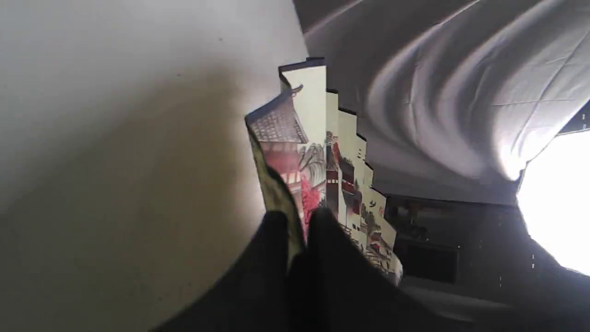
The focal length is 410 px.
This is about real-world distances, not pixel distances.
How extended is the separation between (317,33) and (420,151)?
121.6 centimetres

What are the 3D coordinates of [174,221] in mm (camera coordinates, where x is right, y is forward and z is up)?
(-65, 236, -45)

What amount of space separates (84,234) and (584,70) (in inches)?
76.60

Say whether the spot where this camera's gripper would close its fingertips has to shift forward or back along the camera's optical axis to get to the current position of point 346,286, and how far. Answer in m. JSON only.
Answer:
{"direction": "back", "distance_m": 0.045}

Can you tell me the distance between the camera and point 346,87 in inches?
75.62

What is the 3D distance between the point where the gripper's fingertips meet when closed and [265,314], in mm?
57

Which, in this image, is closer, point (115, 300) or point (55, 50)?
point (55, 50)

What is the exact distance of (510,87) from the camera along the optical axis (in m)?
1.790

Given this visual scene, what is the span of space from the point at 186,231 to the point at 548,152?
110.69 inches

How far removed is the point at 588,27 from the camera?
1.413m

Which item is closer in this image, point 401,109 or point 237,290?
point 237,290

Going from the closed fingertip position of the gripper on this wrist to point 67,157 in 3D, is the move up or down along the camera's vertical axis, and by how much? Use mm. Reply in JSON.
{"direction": "up", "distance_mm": 24}

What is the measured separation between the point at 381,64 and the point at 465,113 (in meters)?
0.600

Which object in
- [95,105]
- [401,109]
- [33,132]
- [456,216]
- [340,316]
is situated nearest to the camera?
[340,316]

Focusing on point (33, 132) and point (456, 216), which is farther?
point (456, 216)

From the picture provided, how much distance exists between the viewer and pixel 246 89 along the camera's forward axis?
32.2 centimetres

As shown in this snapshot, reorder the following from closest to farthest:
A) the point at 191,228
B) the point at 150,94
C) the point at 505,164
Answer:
the point at 150,94
the point at 191,228
the point at 505,164

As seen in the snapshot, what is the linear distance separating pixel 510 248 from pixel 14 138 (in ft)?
16.975

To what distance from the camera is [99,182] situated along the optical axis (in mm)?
174

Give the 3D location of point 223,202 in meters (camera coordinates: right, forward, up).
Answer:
(-0.048, 0.297, -0.043)

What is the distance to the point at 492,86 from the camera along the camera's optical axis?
179.5 cm

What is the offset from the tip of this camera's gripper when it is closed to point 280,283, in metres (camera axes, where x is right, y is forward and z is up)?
(-0.004, -0.043, 0.003)

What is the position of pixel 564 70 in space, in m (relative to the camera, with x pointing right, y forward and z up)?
(1.081, 1.647, 0.281)

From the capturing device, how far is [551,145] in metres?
2.547

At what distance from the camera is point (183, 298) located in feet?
0.827

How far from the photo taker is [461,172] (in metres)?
2.670

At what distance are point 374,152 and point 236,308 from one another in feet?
8.320
